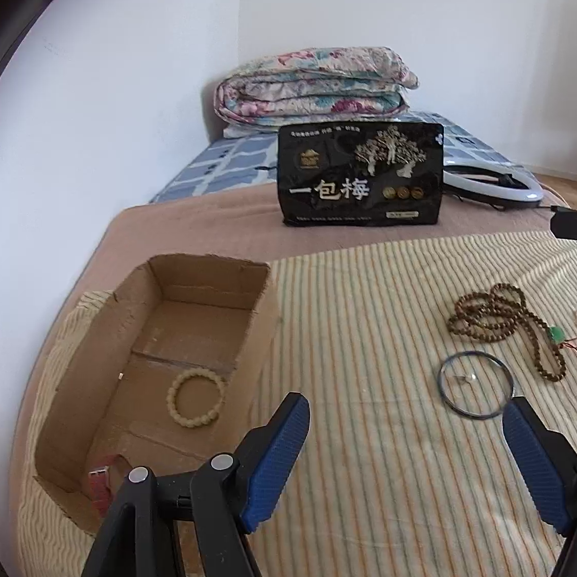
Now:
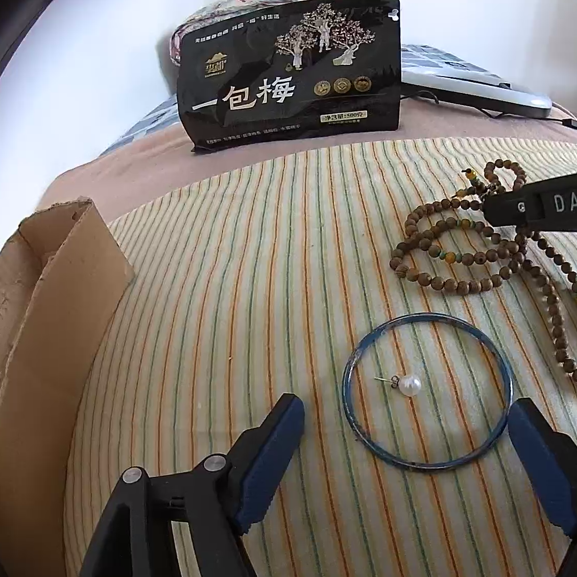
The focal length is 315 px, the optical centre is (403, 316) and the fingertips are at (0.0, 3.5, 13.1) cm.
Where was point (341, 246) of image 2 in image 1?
[423, 312]
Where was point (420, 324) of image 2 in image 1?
[472, 356]
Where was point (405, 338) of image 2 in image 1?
[465, 362]
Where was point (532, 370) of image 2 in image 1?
[524, 375]
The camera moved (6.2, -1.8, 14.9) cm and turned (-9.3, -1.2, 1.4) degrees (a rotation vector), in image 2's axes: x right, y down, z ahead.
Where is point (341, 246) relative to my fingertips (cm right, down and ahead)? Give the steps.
Match in image 1: (423, 312)
Lens distortion: small
Corrected for the turn = (423, 312) rotated by (9.3, 1.2, -1.4) degrees = (429, 260)
Parallax in x = 429 − 341 = 88 px
Pixels from centre = 429 − 403 = 26 px
Depth = (focal length × move right − pixels from centre × move ahead) / parallax = (315 × 6.2 − 26 × 14.9) / 88 = (1953 − 387.4) / 88 = 1565.6 / 88 = 17.8 cm
Right of the camera = (x − centre x) × depth / focal length = (341 − 403) × 17.8 / 315 = -3.5 cm
Down from the camera = (y − centre y) × depth / focal length = (246 − 316) × 17.8 / 315 = -4.0 cm
Offset = (right, down, depth) − fingertips = (-3.5, -4.0, 17.8) − (0.0, 3.5, 13.1) = (-3.5, -7.5, 4.7) cm
Is that point where the fingertips would close? no
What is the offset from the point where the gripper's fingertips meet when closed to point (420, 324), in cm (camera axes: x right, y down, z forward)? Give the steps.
Match in image 1: (472, 356)
Lens distortion: small
Corrected for the turn = (472, 356) rotated by (9.3, 1.2, -1.4) degrees = (479, 303)
Parallax in x = 479 − 420 = 59 px
Pixels from centre = 479 − 403 = 76 px
Depth = (focal length × move right − pixels from centre × move ahead) / parallax = (315 × 6.2 − 76 × 14.9) / 59 = (1953 − 1132.4) / 59 = 820.6 / 59 = 13.9 cm
Right of the camera = (x − centre x) × depth / focal length = (420 − 403) × 13.9 / 315 = 0.8 cm
Down from the camera = (y − centre y) × depth / focal length = (324 − 316) × 13.9 / 315 = 0.4 cm
Offset = (right, down, depth) − fingertips = (0.8, 0.4, 13.9) − (0.0, 3.5, 13.1) = (0.8, -3.1, 0.8) cm
Is that point where the fingertips would close? no
